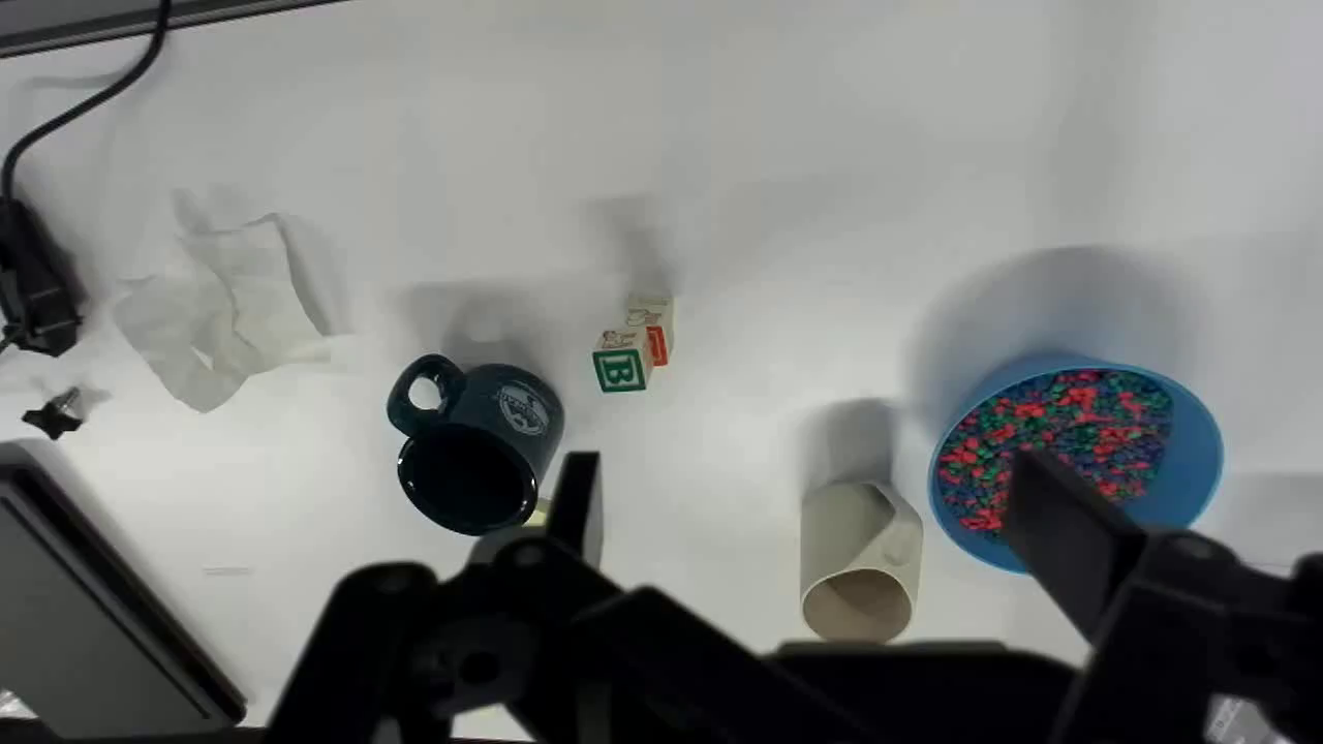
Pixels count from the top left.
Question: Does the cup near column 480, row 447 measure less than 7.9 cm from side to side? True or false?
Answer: False

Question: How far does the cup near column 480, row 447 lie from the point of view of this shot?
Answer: 57.2 cm from the camera.

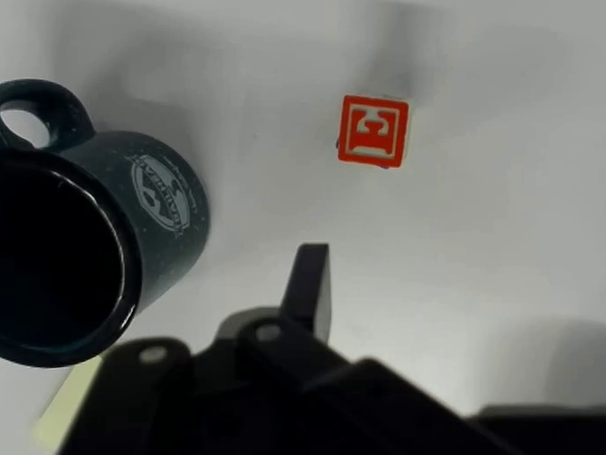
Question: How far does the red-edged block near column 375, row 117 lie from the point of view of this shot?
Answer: 27.2 cm from the camera.

